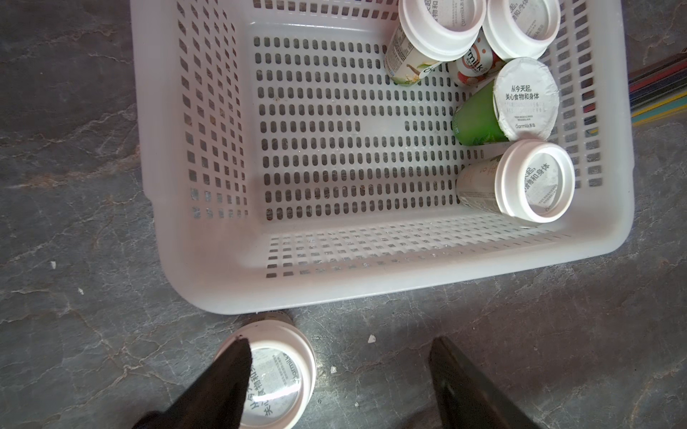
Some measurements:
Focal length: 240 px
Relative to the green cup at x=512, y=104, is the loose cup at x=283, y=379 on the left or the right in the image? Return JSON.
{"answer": "left"}
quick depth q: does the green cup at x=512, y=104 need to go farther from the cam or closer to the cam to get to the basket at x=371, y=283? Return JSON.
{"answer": "closer"}
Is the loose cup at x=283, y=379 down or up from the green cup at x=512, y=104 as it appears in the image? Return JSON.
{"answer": "down"}
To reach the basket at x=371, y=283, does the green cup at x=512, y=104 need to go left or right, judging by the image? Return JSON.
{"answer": "left"}
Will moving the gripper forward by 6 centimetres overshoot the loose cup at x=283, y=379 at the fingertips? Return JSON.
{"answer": true}
